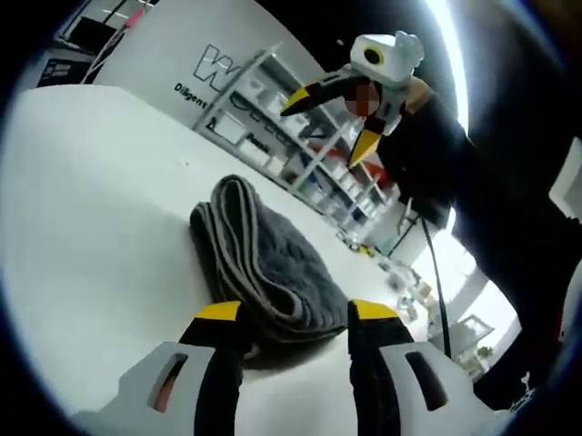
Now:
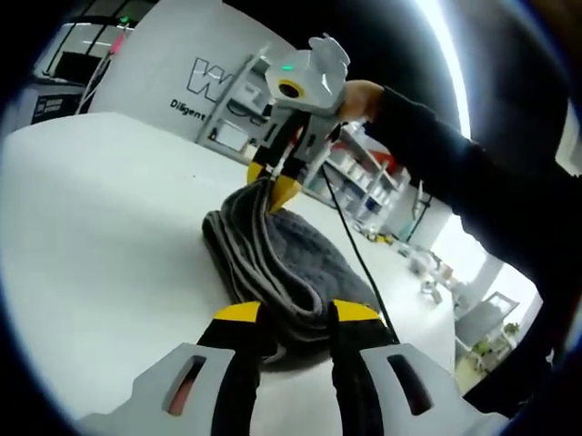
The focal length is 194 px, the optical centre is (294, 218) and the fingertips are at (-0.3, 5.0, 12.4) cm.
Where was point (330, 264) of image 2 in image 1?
[312, 271]
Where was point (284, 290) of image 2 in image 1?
[264, 292]
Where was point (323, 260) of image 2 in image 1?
[306, 266]
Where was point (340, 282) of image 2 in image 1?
[321, 290]
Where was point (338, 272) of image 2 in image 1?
[319, 279]
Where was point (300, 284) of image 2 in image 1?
[281, 288]
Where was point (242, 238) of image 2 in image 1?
[230, 232]
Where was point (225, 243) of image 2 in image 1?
[214, 237]
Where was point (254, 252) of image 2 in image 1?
[240, 249]
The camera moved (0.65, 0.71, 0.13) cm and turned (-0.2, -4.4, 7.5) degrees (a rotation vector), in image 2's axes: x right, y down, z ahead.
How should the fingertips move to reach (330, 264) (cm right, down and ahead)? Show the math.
Match in image 1: (312, 271)
Lens distortion: small
With the camera's turn undone = (312, 271) rotated by (0.2, 4.4, -7.5) degrees = (334, 267)
Shift in x = 334 − 330 = 4 px, too small to triangulate
Depth by eye ≈ 20.6 cm
Right of the camera ≈ 4.0 cm
Down from the camera ≈ 5.1 cm
Offset = (right, down, depth) − fingertips = (4.0, 5.1, 20.6) − (-0.3, 5.0, 12.4) = (4.3, 0.1, 8.2) cm
Between the fingers? no
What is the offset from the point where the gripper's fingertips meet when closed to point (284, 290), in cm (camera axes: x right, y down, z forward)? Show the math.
Match in image 1: (264, 292)
Lens distortion: small
With the camera's turn undone = (264, 292) rotated by (0.2, 4.4, -7.5) degrees = (289, 293)
Shift in x = 289 − 284 = 5 px, too small to triangulate
Depth by eye ≈ 13.7 cm
Right of the camera ≈ -0.7 cm
Down from the camera ≈ 5.4 cm
Offset = (right, down, depth) − fingertips = (-0.7, 5.4, 13.7) − (-0.3, 5.0, 12.4) = (-0.4, 0.4, 1.3) cm
Between the fingers? maybe
